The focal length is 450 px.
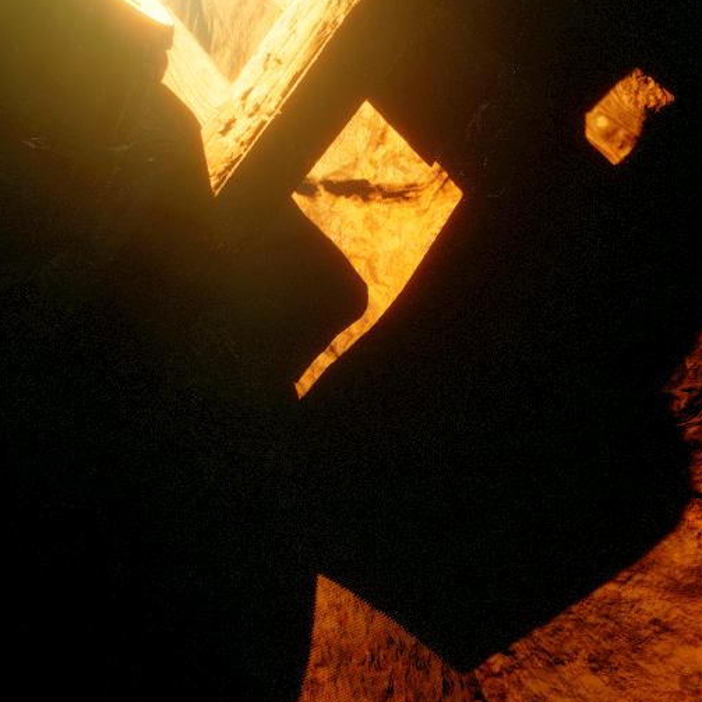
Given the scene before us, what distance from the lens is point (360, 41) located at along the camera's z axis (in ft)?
3.63

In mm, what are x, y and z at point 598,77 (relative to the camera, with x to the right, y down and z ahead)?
(579, -638, 1047)

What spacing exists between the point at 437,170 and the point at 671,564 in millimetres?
1636

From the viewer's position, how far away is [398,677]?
163 centimetres

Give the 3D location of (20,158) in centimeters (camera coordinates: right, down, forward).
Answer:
(-75, -44, 106)

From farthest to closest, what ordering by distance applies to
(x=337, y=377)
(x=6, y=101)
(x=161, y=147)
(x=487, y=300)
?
1. (x=337, y=377)
2. (x=161, y=147)
3. (x=487, y=300)
4. (x=6, y=101)

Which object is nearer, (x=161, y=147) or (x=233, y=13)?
(x=161, y=147)

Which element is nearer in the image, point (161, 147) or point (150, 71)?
point (150, 71)

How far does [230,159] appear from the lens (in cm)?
124

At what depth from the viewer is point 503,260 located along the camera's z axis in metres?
1.50

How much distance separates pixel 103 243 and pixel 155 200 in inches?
26.9

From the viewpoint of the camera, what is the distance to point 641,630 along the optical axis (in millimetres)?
1457

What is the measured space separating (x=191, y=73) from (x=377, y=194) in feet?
2.70

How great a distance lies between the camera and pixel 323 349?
7.05 ft

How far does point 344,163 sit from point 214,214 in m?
0.98

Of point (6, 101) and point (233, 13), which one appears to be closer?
point (6, 101)

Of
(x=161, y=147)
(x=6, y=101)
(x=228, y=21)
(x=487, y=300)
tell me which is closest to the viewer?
(x=6, y=101)

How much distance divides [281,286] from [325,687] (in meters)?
1.72

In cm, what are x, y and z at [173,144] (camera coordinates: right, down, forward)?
(-68, -79, 176)

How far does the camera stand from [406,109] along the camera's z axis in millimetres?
1265

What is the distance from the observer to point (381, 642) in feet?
5.50

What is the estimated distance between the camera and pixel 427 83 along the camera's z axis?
4.06 feet

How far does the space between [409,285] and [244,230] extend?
723 mm
